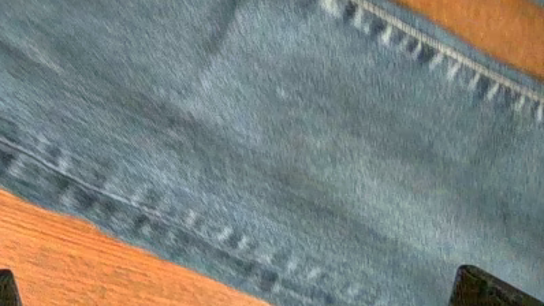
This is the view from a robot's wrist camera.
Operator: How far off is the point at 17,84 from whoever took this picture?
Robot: 16.9 centimeters
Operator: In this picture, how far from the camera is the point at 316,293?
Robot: 21.1 centimeters
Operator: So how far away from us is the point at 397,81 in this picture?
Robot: 21.6 centimeters
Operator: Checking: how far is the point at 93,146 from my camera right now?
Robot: 17.9 centimeters
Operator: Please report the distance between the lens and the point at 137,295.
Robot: 19.0 centimeters
